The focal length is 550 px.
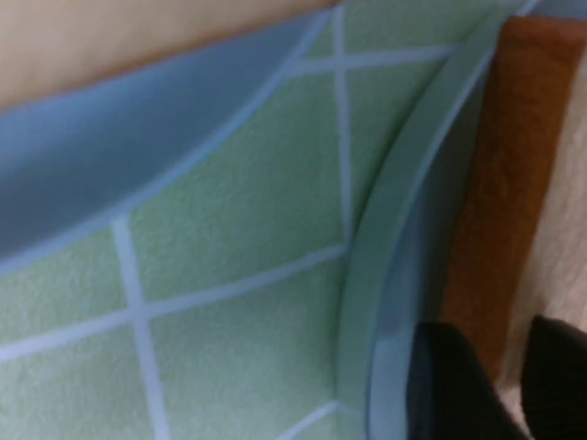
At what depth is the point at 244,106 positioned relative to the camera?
0.077 meters

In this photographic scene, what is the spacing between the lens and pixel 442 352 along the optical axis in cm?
10.2

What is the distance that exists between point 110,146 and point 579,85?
7.6cm

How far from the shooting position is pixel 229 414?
113mm

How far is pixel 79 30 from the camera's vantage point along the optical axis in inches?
3.00

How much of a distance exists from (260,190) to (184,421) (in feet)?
0.156

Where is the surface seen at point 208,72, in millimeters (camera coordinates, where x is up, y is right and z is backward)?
(21, -12, -80)

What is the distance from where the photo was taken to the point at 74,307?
0.297 feet

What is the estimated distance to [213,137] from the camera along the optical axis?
0.075 meters

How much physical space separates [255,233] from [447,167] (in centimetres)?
4.4

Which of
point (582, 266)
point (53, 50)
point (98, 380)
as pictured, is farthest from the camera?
point (582, 266)

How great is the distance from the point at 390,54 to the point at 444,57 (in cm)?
1.5

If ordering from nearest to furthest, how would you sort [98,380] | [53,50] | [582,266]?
[53,50], [98,380], [582,266]

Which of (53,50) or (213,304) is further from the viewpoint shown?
(213,304)

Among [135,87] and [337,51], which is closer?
[135,87]

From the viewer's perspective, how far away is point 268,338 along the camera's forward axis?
11.4 centimetres

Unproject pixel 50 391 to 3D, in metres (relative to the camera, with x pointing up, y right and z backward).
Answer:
(-0.029, -0.041, -0.091)

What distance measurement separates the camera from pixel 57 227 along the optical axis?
2.59 inches

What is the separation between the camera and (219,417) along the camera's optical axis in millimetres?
112

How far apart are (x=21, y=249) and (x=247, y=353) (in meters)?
0.059

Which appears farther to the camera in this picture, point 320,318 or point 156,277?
point 320,318

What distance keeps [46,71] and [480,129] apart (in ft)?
0.261

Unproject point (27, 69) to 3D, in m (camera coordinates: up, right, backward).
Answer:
(0.020, -0.036, -0.074)
